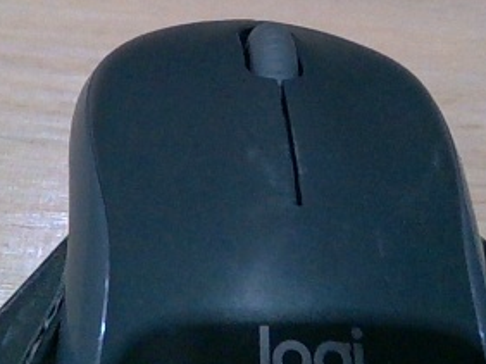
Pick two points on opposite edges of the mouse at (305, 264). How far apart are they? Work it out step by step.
Actual size ≈ 5.2 cm
Edge pixels: (67, 266), (485, 264)
Size in the image = sqrt((485 - 67)^2 + (266 - 264)^2) = 418 px
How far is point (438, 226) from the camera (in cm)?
8.5
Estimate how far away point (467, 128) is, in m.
0.142
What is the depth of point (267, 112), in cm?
9.1
